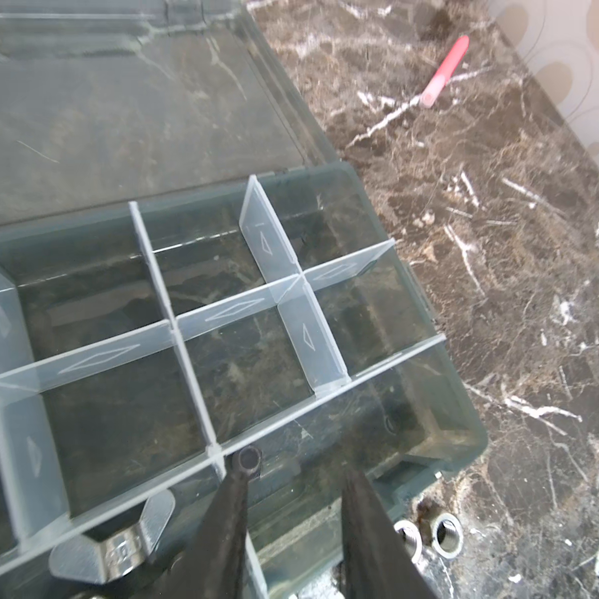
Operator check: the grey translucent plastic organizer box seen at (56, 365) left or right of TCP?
The answer is left.

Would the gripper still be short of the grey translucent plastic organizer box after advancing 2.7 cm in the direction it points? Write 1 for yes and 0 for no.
1

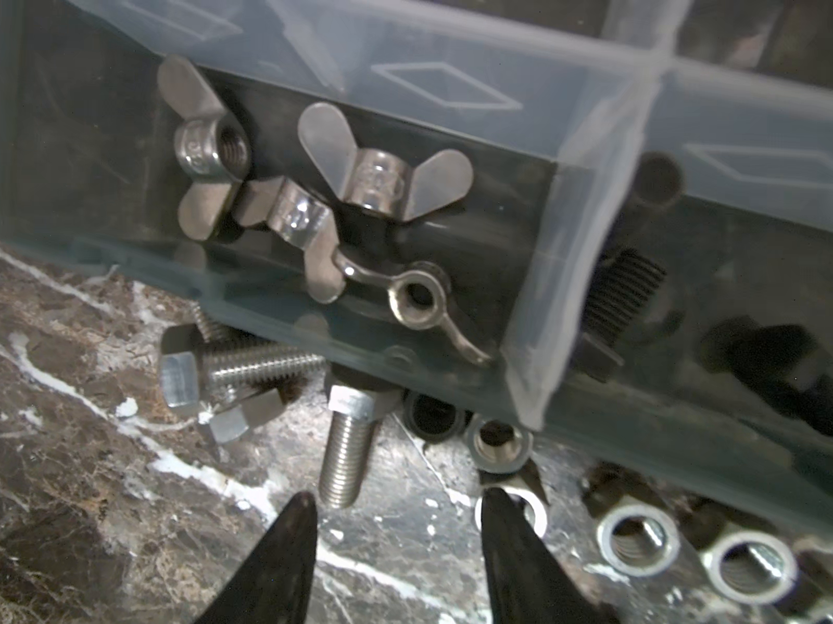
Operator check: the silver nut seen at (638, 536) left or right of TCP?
The answer is right.

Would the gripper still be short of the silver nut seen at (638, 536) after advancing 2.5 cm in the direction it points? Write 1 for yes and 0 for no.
0

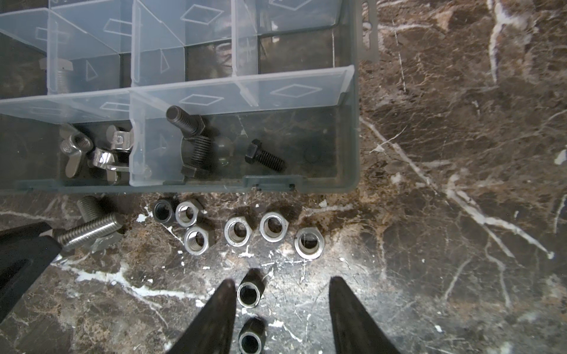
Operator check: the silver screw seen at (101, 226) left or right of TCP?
The answer is left.

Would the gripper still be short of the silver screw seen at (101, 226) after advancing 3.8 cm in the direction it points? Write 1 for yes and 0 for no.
1

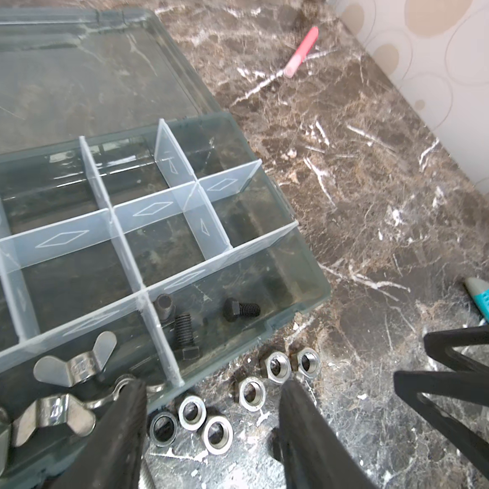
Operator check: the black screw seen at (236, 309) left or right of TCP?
The answer is right.

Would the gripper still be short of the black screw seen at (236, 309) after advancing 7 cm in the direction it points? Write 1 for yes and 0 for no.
1

